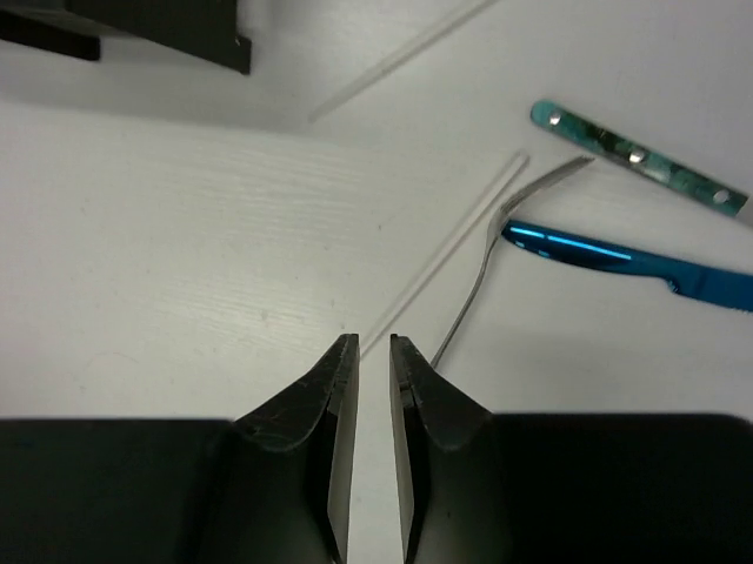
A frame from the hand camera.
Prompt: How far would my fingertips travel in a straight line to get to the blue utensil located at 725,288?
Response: 21.0cm.

